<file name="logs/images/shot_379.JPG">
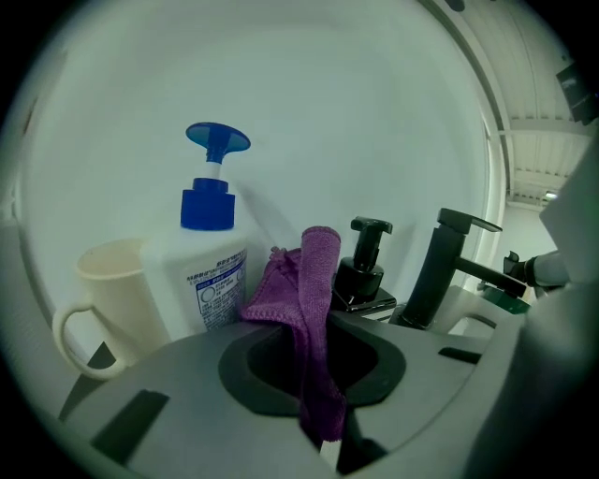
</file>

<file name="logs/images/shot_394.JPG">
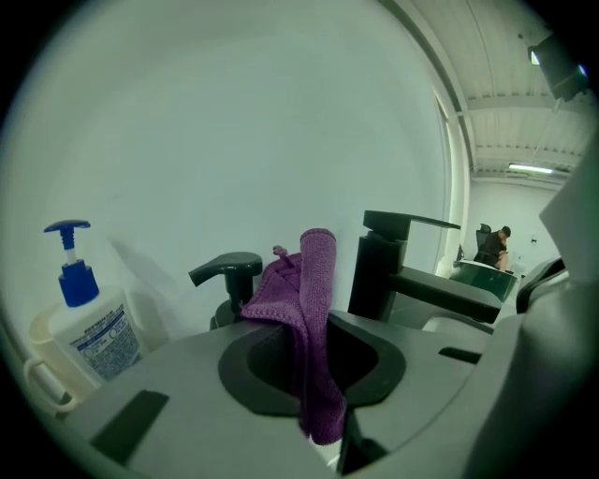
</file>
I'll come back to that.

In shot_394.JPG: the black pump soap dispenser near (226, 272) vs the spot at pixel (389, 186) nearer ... The black pump soap dispenser near (226, 272).
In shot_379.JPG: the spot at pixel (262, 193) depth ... 12 centimeters.
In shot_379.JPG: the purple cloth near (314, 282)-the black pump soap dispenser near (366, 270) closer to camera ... The purple cloth.
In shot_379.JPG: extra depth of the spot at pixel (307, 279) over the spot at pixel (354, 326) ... 2 centimeters.
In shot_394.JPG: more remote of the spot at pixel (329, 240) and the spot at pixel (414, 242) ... The spot at pixel (414, 242).
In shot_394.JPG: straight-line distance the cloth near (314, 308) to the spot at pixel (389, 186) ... 26 centimeters.
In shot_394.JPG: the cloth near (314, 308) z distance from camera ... 9 centimeters.
